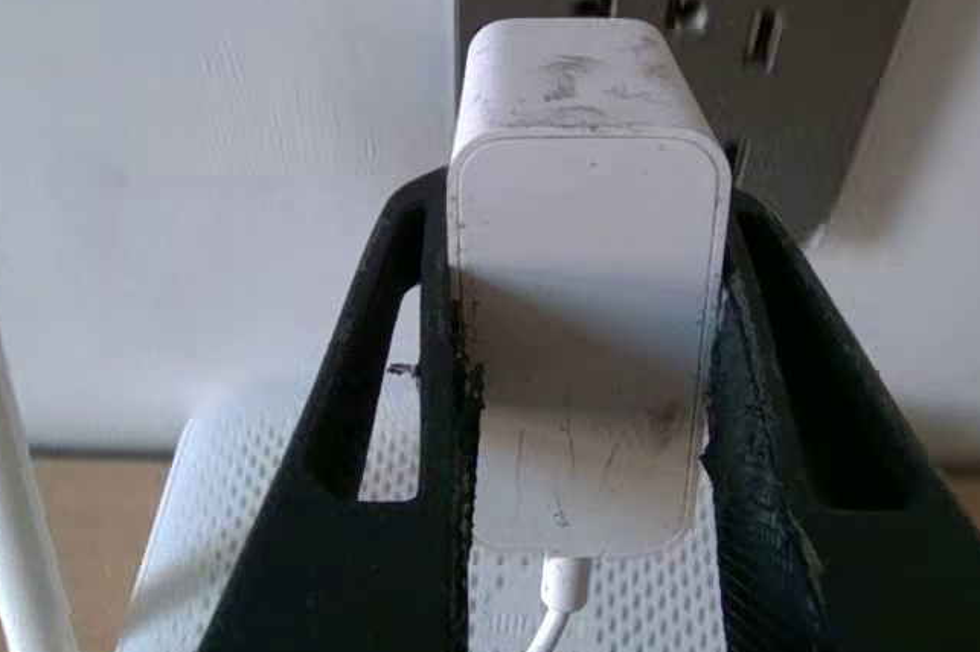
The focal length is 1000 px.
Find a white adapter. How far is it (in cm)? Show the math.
Pixel: (587, 162)
Opposite edges: (454, 287), (718, 287)
Size in the image = 718 - 454 = 264 px
Actual size ≈ 2.9 cm
Depth = focal length * actual size / size in the image = 1000 * 2.9 / 264 = 11.0 cm
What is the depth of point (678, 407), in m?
0.118
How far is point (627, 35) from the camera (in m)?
0.133
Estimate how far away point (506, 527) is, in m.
0.126
